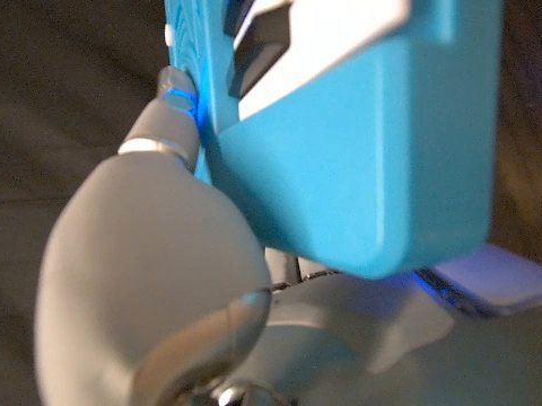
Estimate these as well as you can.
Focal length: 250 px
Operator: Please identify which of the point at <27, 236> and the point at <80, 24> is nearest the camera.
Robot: the point at <27, 236>
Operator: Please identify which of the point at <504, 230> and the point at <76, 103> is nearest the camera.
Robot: the point at <504, 230>
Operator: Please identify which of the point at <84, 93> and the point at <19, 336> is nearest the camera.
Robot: the point at <19, 336>
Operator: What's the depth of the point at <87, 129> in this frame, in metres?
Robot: about 0.48 metres
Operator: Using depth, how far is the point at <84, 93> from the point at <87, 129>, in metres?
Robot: about 0.07 metres
